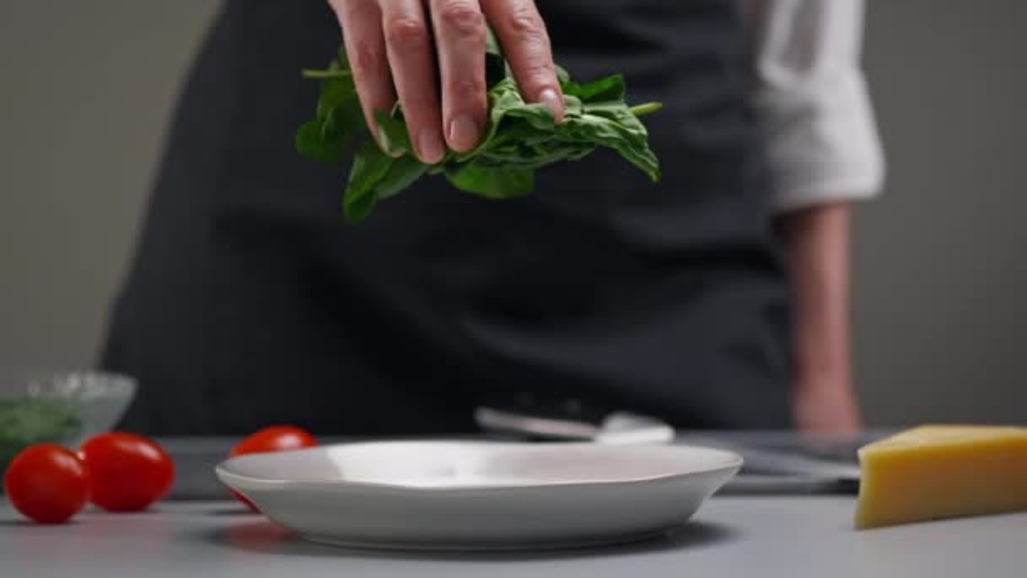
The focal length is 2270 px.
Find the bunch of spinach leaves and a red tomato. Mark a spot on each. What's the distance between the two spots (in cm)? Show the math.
Bunch of spinach leaves: pixel (495, 151), depth ≈ 100.3 cm
Red tomato: pixel (127, 472), depth ≈ 107.7 cm
Gap in the image plane ≈ 22.9 cm
Depth gap = 107.7 - 100.3 = 7.4 cm
Distance = sqrt(gap in the image plane^2 + depth gap^2) = sqrt(22.9^2 + 7.4^2) = 24.1 cm
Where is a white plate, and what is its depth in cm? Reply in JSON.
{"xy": [480, 492], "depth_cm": 89.7}
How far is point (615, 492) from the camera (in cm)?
91.1
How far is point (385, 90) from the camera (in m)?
1.05
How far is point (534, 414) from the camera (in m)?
1.39
